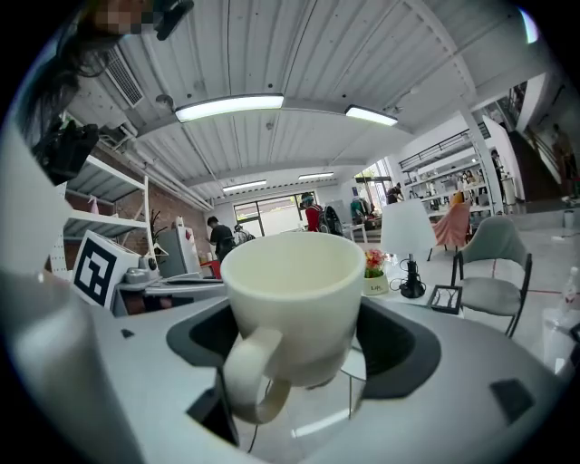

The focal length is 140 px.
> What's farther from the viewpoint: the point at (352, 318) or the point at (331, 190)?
the point at (331, 190)
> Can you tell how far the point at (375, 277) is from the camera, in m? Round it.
about 0.5 m
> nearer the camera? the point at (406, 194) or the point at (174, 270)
the point at (174, 270)
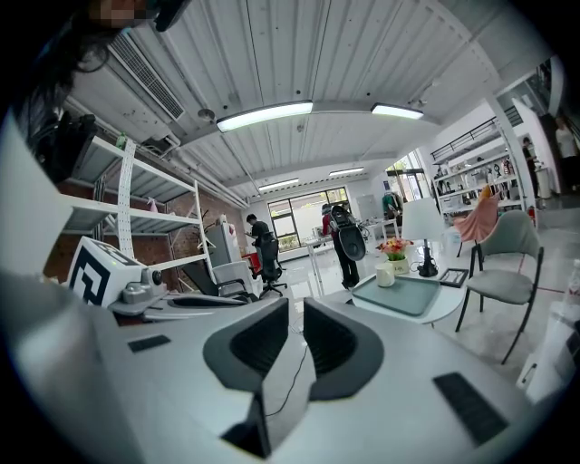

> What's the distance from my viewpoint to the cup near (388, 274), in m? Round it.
about 0.5 m
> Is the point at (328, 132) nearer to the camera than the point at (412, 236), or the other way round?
the point at (412, 236)
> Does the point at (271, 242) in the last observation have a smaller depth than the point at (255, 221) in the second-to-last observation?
yes
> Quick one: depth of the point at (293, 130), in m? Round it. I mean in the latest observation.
about 2.2 m
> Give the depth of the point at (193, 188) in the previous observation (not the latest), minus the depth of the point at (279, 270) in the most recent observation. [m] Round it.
0.8 m
